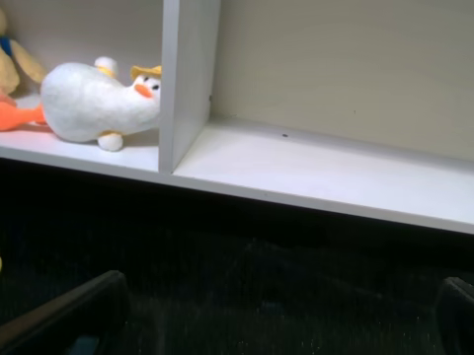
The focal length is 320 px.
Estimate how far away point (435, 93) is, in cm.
46.2
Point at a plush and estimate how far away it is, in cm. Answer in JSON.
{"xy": [92, 108], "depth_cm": 29.7}
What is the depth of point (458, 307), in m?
0.086
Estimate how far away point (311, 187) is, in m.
0.334
